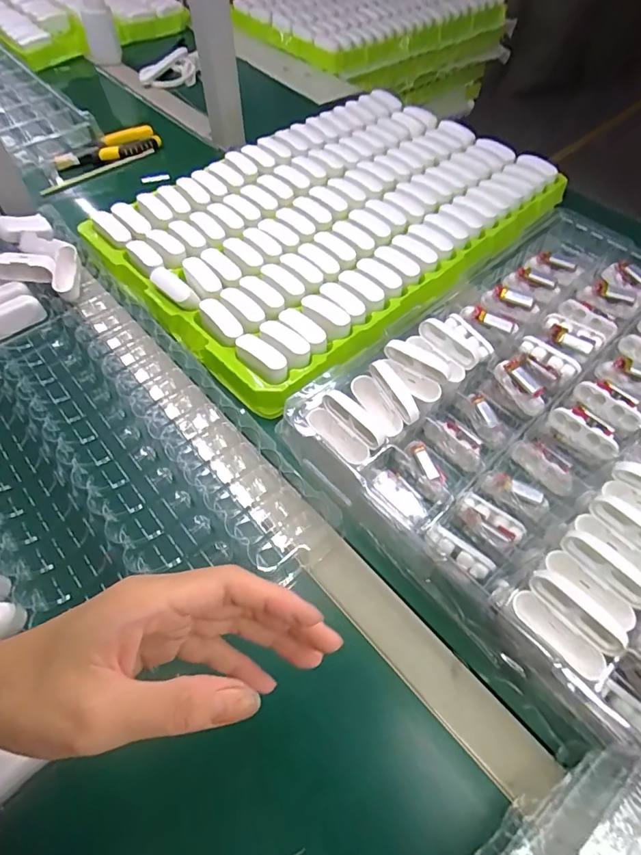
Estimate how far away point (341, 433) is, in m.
0.380
